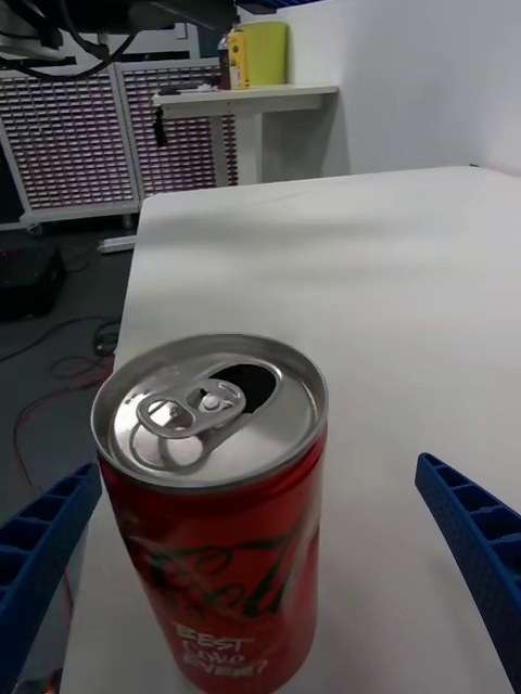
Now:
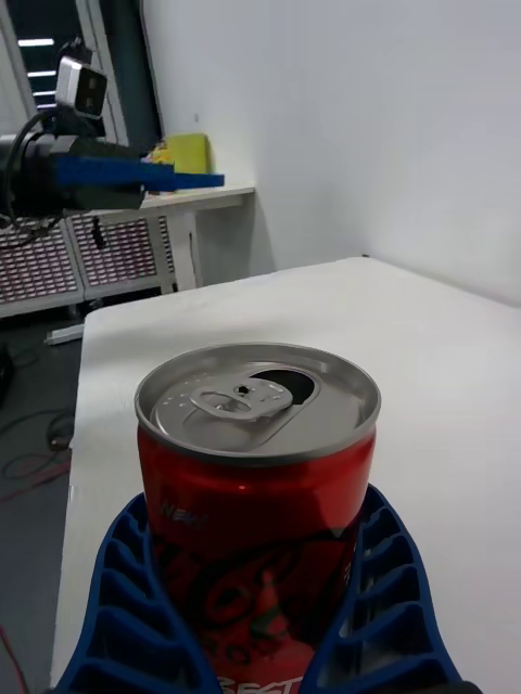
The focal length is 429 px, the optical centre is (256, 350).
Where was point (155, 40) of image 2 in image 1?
out of view
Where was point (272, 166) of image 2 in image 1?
[366, 57]
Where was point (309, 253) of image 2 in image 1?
[396, 165]
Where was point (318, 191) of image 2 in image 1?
[421, 85]
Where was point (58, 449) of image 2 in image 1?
[103, 354]
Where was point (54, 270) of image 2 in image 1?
[111, 176]
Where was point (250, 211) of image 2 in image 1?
[328, 117]
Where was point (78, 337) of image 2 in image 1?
[130, 248]
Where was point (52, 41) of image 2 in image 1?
out of view
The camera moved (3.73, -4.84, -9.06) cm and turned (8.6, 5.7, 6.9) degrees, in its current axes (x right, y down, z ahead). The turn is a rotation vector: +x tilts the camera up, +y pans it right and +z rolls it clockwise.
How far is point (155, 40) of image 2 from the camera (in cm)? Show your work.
Match in image 1: out of view, so can't triangulate
Depth by eye ≈ 274.1 cm
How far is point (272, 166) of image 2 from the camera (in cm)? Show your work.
Match in image 1: (366, 57)
Lens distortion: too large to triangulate
Depth by eye ≈ 137.3 cm
